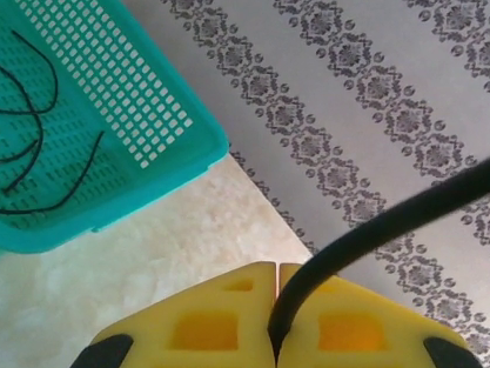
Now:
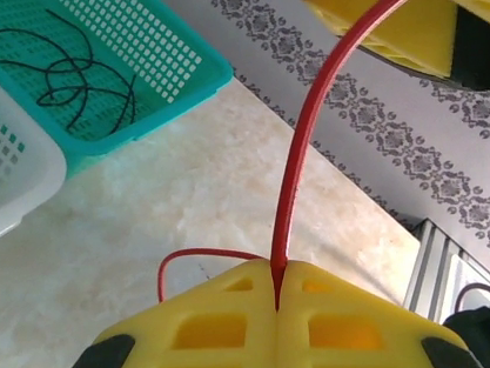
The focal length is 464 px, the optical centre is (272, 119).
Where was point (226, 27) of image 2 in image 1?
[218, 84]
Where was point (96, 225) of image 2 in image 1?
[14, 337]
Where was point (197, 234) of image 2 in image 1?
hidden
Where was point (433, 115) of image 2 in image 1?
[440, 223]
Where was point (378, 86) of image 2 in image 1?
[383, 180]
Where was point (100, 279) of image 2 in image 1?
out of view
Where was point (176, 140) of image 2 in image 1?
[143, 217]
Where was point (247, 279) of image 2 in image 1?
on the gripper
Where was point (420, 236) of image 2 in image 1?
hidden
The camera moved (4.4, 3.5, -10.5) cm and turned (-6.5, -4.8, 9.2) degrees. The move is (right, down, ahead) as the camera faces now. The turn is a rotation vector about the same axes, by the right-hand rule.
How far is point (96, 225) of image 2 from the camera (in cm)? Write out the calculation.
In image 1: (14, 337)
Lens distortion: small
Without the rotation = (14, 337) rotated by (6.5, 4.8, -9.2) degrees = (104, 301)
Shift in y = 301 - 225 = 76 px
Pixels from centre = 301 - 119 = 182 px
Depth = (focal length × move down - pixels from centre × move ahead) / shift = (464 × 3.5 - 182 × (-10.5)) / 76 = (1624 - (-1911)) / 76 = 3535 / 76 = 46.5 cm
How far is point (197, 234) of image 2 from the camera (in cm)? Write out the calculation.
In image 1: hidden, so can't triangulate
Depth ≈ 51.2 cm
